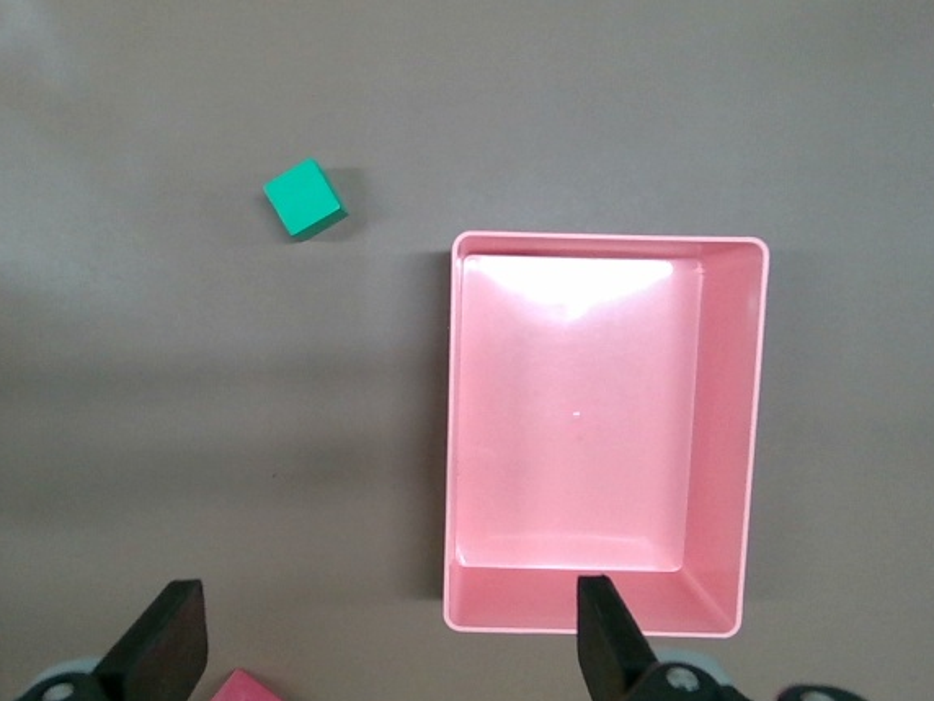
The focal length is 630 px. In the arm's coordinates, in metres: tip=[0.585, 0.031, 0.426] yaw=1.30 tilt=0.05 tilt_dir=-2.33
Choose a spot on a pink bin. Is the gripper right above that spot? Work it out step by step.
Pink bin: at (733, 435)
Going straight down, the gripper lands at: (437, 377)
Offset right in the image ≈ 0.246 m
Offset up in the image ≈ -0.042 m
Image right, in the arm's axes = (cos(yaw), sin(yaw)) = (cos(1.30), sin(1.30)) = (0.267, 0.964)
Image up, in the arm's axes = (-sin(yaw), cos(yaw)) = (-0.964, 0.267)
Move = offset right * image right + offset up * image up = 0.246 * (0.267, 0.964) + (-0.042) * (-0.964, 0.267) = (0.106, 0.226) m
New position = tip + move = (0.585, 0.031) + (0.106, 0.226) = (0.691, 0.257) m
Length of the move = sqrt(0.106^2 + 0.226^2) = 0.250 m
Lined up (within 0.02 m)? 0.250 >= 0.02, so no
